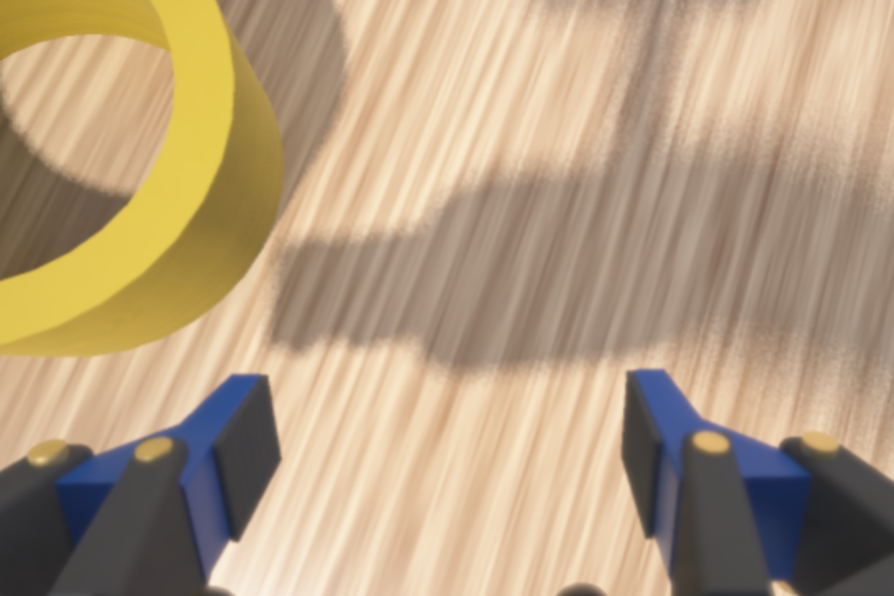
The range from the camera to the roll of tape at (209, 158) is twelve centimetres.
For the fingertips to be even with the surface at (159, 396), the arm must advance four centimetres.
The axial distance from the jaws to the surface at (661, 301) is six centimetres.
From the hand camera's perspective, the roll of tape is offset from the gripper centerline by four centimetres up.
